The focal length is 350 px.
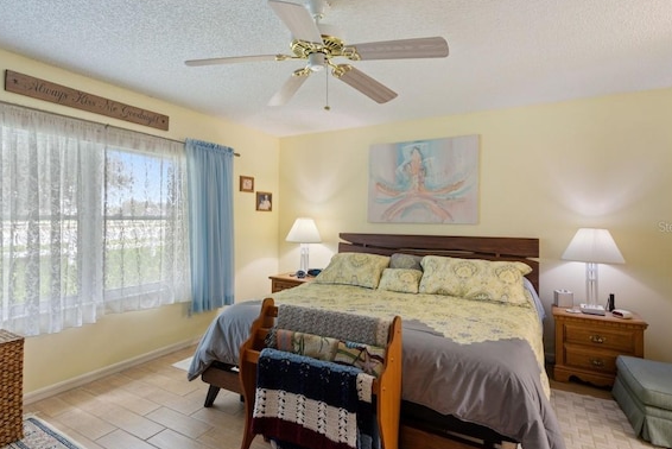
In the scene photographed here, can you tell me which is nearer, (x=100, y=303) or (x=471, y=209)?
(x=100, y=303)

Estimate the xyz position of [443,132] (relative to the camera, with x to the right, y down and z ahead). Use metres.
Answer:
(1.15, -0.99, 3.77)

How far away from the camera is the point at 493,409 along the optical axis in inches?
61.7

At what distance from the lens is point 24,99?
2523 millimetres

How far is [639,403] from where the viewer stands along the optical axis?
7.07ft

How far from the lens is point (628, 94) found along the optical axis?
3.00 metres

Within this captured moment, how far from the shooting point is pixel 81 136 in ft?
9.13

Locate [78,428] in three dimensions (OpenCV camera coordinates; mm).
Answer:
(-1628, 1289, 2231)

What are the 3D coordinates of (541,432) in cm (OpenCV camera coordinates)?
(87, 88, 147)

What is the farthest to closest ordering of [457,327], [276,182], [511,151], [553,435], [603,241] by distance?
[276,182], [511,151], [603,241], [457,327], [553,435]

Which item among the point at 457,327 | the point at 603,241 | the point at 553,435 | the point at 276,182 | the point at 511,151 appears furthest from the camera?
the point at 276,182

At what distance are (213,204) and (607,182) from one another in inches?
148

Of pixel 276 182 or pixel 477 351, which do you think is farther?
pixel 276 182

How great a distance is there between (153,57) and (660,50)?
3.40 m

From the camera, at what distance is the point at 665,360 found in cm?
289

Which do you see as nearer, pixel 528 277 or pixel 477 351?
pixel 477 351

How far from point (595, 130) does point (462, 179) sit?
3.91 ft

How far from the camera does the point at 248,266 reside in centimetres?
445

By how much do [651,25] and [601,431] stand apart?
2.44 metres

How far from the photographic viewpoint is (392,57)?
1781 millimetres

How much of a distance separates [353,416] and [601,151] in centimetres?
313

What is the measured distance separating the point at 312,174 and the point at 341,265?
61.2 inches

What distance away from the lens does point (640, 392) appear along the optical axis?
2123 millimetres
